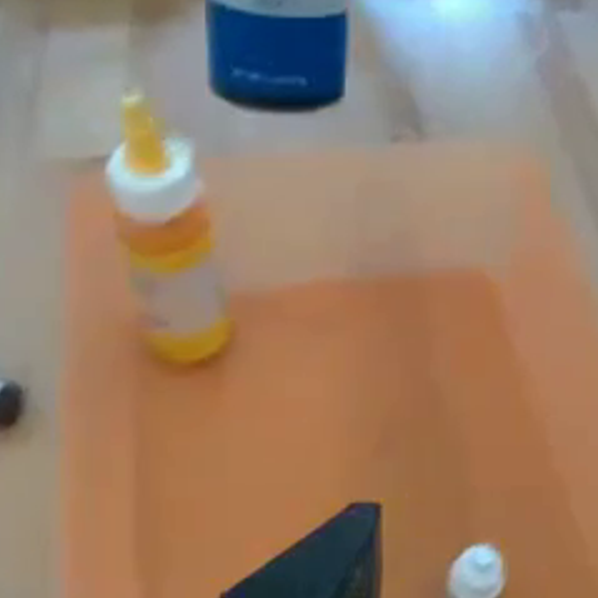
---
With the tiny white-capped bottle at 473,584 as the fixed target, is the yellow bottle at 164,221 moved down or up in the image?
Down
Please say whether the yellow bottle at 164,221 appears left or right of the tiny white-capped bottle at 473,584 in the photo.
Left
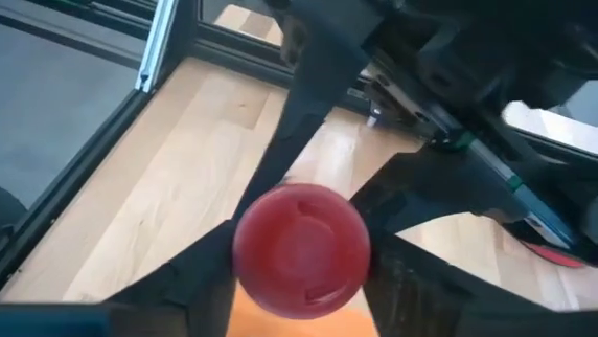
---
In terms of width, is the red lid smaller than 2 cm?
No
